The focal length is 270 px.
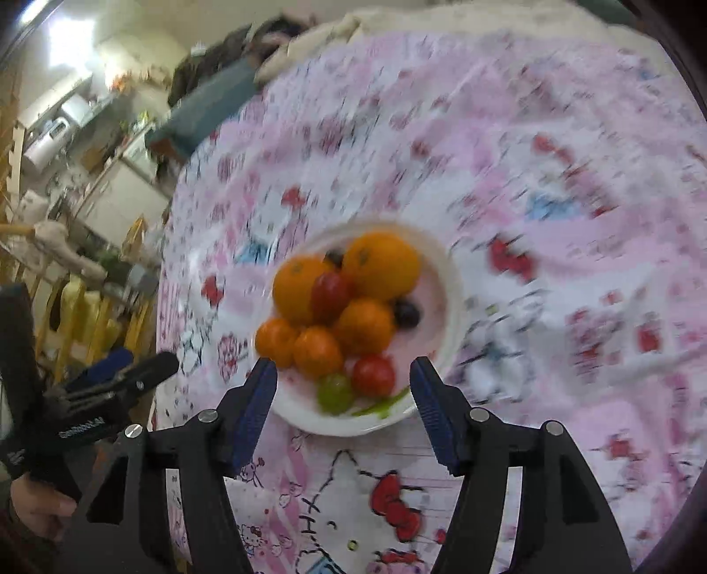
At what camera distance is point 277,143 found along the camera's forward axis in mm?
371

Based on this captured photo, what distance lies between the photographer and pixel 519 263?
0.595 ft

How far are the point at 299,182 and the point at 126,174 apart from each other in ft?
8.207

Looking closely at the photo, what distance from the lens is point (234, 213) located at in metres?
0.372

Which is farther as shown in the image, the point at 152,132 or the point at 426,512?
the point at 152,132

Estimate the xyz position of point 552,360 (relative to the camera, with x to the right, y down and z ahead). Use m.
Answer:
(0.143, 0.046, 0.142)

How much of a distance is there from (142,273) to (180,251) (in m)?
1.566

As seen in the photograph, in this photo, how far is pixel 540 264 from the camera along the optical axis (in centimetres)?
17.0

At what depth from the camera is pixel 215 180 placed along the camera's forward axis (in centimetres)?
41.9

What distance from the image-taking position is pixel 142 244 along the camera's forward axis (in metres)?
1.582

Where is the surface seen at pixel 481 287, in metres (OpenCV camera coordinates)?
(0.108, -0.005, 0.193)

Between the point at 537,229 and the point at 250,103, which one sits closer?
the point at 537,229

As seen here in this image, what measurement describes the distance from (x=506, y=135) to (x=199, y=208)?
0.480 metres

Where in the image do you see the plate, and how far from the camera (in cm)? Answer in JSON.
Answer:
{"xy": [451, 283], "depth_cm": 19.5}

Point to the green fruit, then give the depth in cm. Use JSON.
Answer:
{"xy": [335, 392], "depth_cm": 19.2}

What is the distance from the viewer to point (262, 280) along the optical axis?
298mm

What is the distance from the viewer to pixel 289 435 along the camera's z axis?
212 millimetres

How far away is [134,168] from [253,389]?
2759 mm

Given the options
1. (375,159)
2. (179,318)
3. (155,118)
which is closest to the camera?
(375,159)
